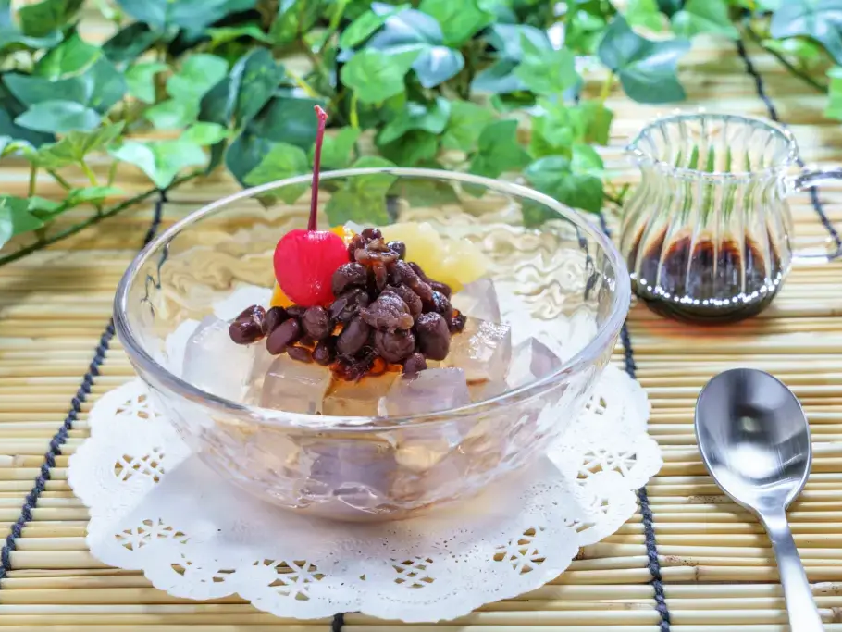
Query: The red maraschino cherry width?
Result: about 1.8 cm
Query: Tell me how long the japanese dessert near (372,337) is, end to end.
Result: about 12.6 cm
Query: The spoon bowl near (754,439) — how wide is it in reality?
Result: about 2.9 cm
